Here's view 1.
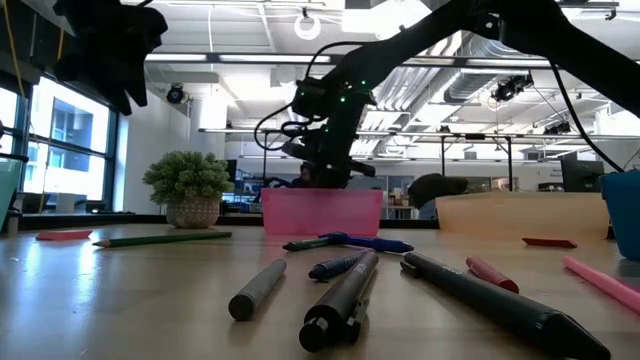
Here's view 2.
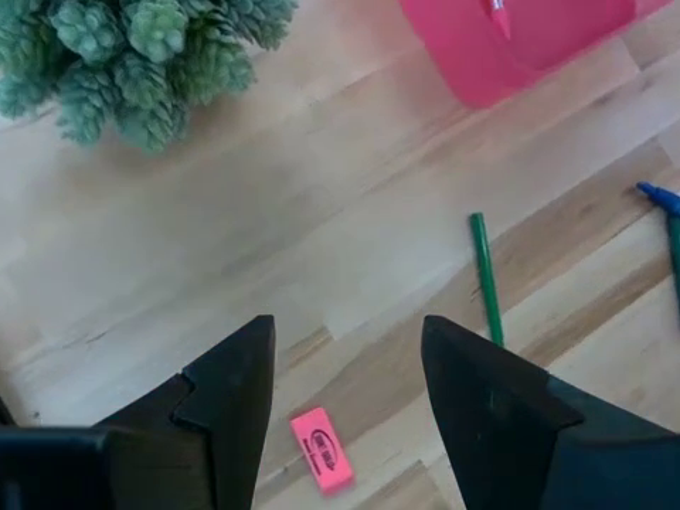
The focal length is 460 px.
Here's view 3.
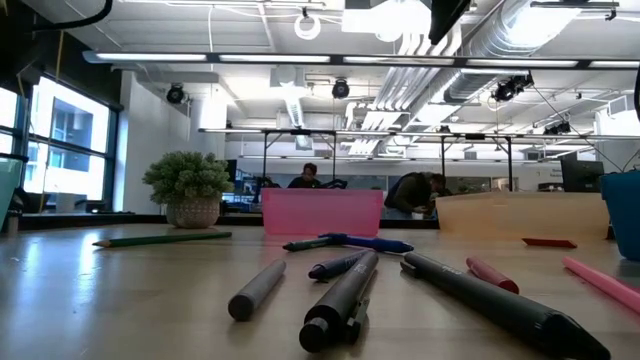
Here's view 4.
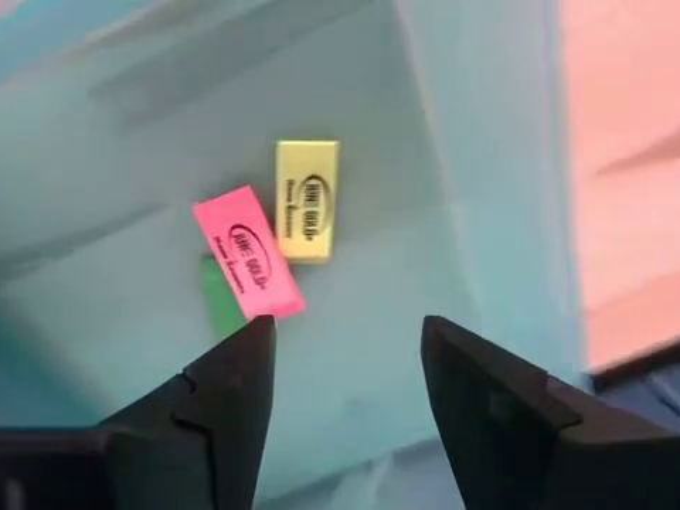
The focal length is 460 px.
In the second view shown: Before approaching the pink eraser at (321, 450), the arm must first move 0.6 centimetres to the left and 14.0 centimetres down.
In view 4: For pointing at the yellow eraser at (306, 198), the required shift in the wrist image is up.
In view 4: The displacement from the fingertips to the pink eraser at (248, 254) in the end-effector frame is 3.4 centimetres to the left, 0.0 centimetres up and 6.0 centimetres forward.
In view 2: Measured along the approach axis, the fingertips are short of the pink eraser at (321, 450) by 11.6 centimetres.
